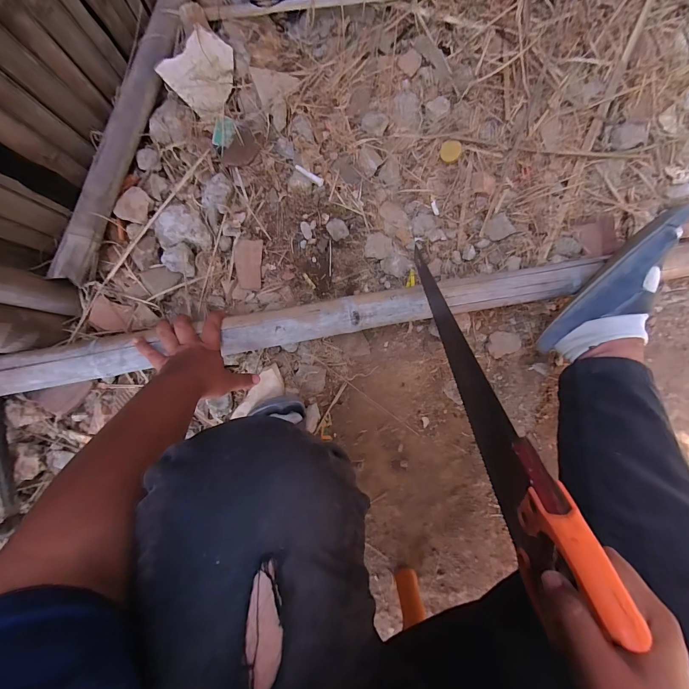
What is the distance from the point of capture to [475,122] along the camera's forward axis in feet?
2.21

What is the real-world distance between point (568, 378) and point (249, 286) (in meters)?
0.56

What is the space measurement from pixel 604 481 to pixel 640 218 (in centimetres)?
55.2

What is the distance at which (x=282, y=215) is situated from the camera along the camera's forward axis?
64.5 cm

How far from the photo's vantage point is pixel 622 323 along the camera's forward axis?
507 mm

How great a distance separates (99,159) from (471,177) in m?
0.65

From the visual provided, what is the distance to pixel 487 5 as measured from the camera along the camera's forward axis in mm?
644

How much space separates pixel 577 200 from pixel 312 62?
0.58m

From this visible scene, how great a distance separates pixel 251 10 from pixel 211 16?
76mm

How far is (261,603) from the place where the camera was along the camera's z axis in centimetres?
19.8

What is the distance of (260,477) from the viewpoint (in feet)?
0.73

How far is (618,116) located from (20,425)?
124.6 cm

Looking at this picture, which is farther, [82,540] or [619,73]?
[619,73]

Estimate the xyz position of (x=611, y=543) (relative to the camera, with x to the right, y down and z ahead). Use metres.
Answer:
(0.298, 0.222, 0.381)

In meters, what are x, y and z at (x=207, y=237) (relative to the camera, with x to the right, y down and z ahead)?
(-0.242, -0.188, 0.599)

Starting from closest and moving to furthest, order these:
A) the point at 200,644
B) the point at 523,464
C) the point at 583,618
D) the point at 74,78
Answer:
the point at 200,644, the point at 583,618, the point at 523,464, the point at 74,78

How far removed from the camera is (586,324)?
52.1 cm

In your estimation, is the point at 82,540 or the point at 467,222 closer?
the point at 82,540

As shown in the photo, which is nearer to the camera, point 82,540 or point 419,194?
point 82,540

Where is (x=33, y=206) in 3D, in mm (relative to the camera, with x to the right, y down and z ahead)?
(-461, -205, 504)

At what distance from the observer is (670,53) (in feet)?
2.30

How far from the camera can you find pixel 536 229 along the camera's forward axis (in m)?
0.65

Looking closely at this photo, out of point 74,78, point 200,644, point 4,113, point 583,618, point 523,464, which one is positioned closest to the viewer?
point 200,644
